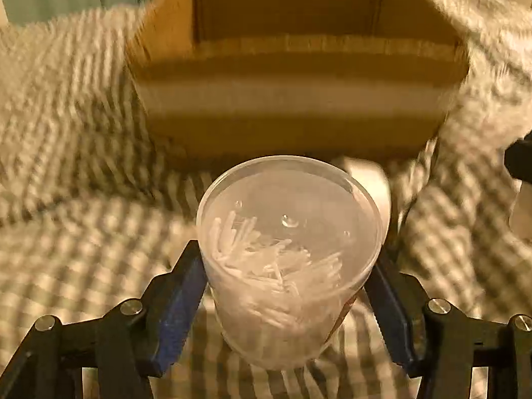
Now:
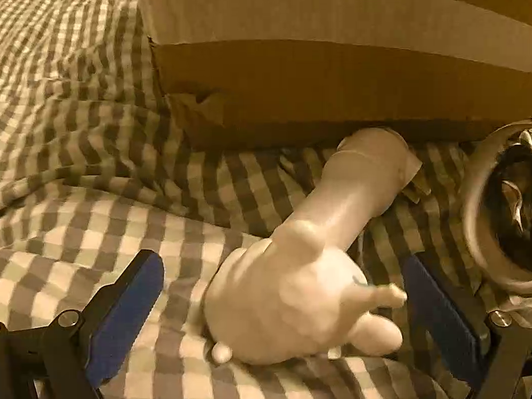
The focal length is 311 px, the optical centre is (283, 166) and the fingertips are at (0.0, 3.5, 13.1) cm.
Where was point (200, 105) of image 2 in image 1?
[171, 146]
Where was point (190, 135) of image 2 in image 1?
[168, 162]
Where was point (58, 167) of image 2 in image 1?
[87, 180]
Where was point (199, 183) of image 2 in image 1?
[174, 192]
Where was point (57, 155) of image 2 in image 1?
[85, 172]
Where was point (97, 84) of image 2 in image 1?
[107, 121]
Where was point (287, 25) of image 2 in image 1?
[230, 107]
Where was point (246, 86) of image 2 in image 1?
[197, 136]
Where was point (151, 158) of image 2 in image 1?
[145, 176]
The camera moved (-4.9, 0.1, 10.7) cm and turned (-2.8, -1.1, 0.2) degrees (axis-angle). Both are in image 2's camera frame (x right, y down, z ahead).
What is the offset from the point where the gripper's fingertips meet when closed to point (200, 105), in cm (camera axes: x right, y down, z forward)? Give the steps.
Same point in image 1: (171, 146)
Lens distortion: too large to triangulate
Estimated depth ≈ 14.1 cm
Right of the camera ≈ -3.9 cm
Down from the camera ≈ -2.9 cm
Offset = (right, down, depth) - fingertips = (-3.9, -2.9, 14.1) - (0.0, 3.5, 13.1) = (-3.9, -6.4, 1.0) cm
Between the fingers? no
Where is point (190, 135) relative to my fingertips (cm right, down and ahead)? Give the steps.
Same point in image 1: (168, 162)
Lens distortion: too large to triangulate
Estimated depth ≈ 17.3 cm
Right of the camera ≈ -5.4 cm
Down from the camera ≈ -1.8 cm
Offset = (right, down, depth) - fingertips = (-5.4, -1.8, 17.3) - (0.0, 3.5, 13.1) = (-5.4, -5.3, 4.2) cm
Between the fingers? no
